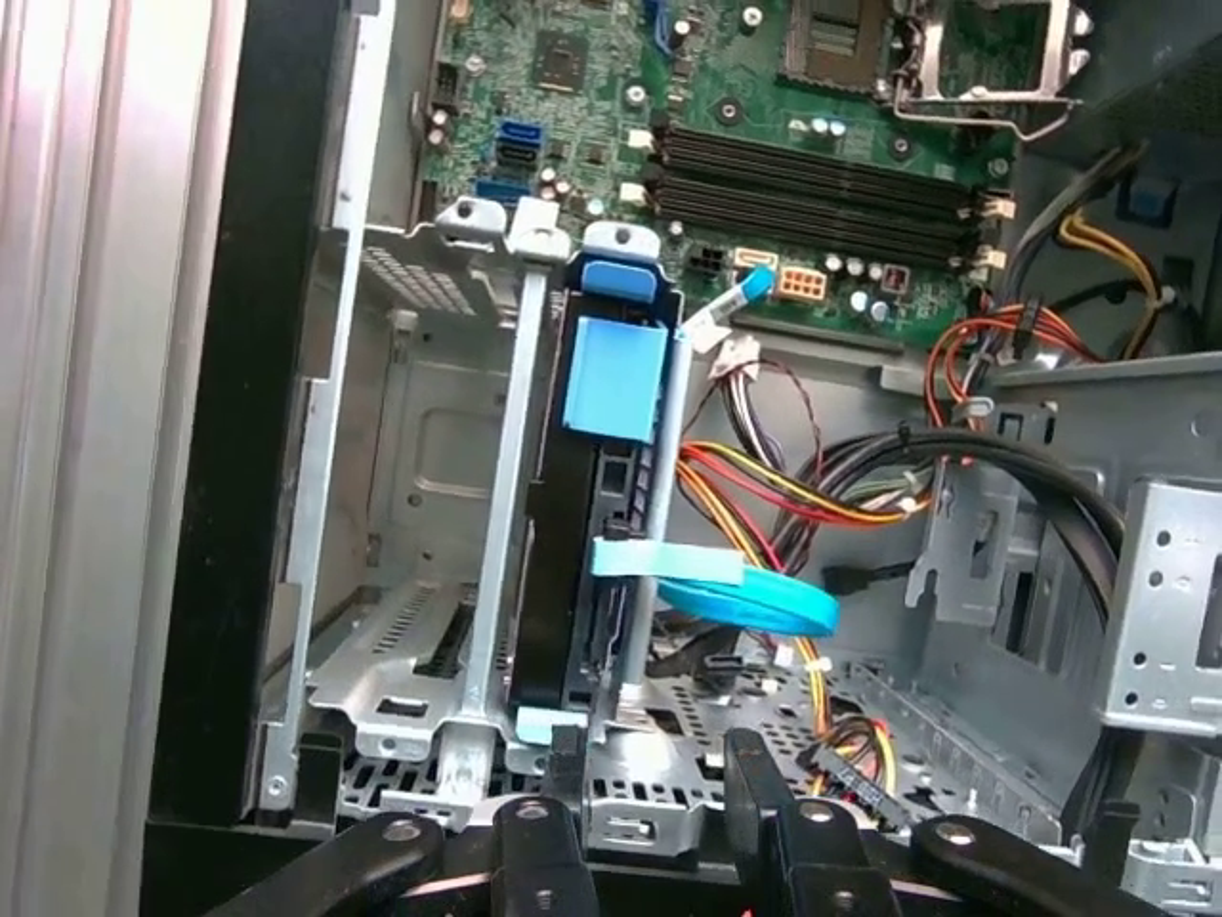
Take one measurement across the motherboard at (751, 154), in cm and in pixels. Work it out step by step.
Physical size ≈ 24.5 cm
Edge pixels: (426, 115), (1006, 186)
Size in the image = sqrt((1006 - 426)^2 + (186 - 115)^2) = 584 px
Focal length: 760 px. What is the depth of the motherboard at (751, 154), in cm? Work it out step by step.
Distance from the camera = focal length * physical size / size in the image = 760 * 24.5 / 584 = 31.9 cm
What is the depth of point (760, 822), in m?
0.117
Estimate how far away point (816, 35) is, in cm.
31.1
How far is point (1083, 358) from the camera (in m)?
0.287
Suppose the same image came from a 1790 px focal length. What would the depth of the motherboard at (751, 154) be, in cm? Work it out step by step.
Distance from the camera = focal length * physical size / size in the image = 1790 * 24.5 / 584 = 75.1 cm
